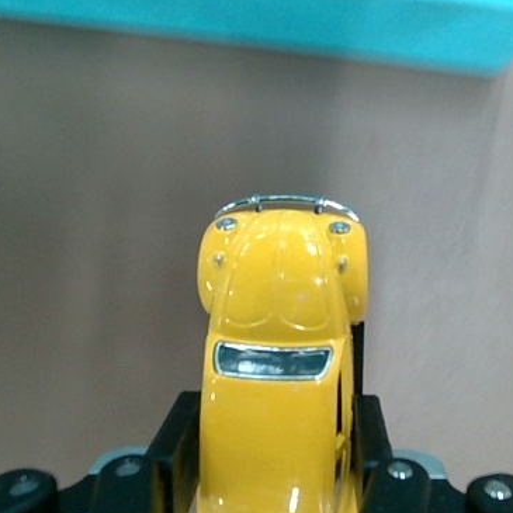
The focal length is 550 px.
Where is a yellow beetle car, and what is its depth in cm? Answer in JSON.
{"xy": [281, 257], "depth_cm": 14.8}
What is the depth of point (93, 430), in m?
0.278
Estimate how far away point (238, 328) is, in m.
0.147
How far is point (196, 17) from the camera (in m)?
0.237
